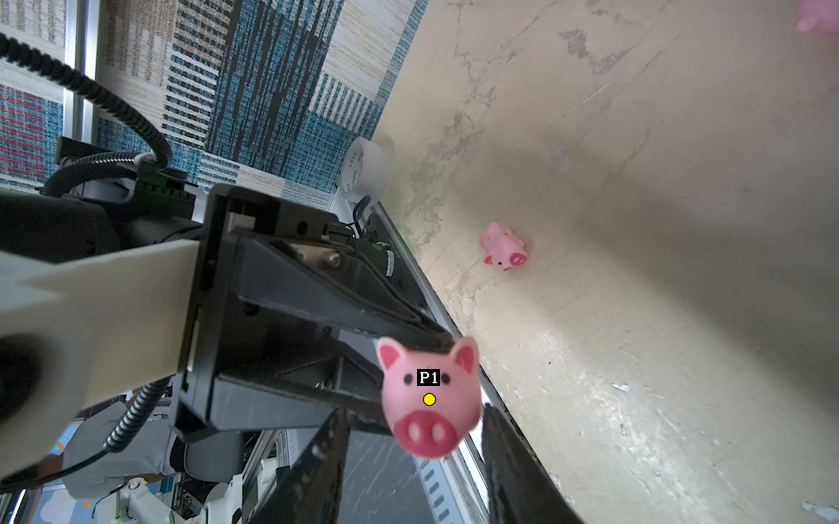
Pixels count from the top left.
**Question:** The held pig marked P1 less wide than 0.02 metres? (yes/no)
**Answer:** no

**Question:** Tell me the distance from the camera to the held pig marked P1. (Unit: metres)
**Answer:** It's roughly 0.085 metres from the lens.

